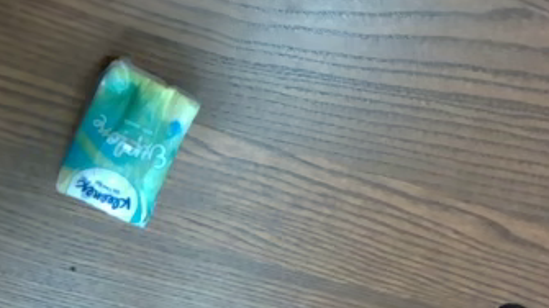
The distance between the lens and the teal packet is 263mm.
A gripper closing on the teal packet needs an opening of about 48mm.
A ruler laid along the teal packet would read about 73mm.
